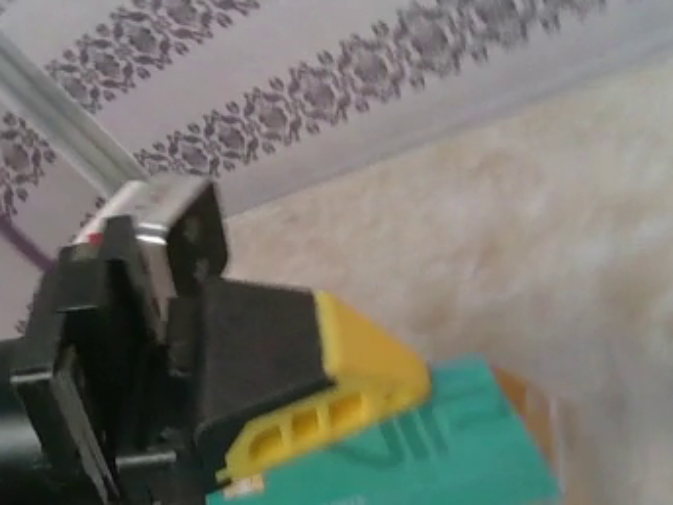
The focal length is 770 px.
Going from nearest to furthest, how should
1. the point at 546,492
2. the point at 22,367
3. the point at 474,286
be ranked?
the point at 22,367 < the point at 546,492 < the point at 474,286

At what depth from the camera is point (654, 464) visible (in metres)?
0.367

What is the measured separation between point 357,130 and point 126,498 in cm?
58.5

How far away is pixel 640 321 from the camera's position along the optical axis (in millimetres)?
428

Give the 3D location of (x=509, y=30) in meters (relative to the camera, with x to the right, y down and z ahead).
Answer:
(0.132, -0.170, 0.629)

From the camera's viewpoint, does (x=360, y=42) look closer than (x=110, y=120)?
Yes

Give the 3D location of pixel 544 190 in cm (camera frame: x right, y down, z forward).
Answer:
(14.1, -4.1, 55.2)

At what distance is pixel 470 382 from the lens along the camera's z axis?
0.219m

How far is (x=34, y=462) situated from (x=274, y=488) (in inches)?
2.48

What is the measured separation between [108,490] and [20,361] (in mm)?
46

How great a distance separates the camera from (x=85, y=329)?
18.3 cm

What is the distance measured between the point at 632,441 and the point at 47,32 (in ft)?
2.132

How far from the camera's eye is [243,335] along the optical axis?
205 millimetres

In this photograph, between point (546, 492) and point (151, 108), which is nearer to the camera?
point (546, 492)

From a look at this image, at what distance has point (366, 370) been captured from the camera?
0.654 ft

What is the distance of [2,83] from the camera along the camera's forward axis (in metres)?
0.780

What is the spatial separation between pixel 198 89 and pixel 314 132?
12.2 cm

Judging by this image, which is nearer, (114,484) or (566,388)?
(114,484)

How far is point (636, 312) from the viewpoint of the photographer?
434 mm

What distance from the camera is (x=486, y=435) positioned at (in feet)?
0.670

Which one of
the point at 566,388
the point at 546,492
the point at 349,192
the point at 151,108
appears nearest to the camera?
the point at 546,492

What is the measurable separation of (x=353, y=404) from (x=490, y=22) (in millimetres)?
488

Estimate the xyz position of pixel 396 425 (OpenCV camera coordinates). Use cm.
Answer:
(1.6, 4.7, 20.8)
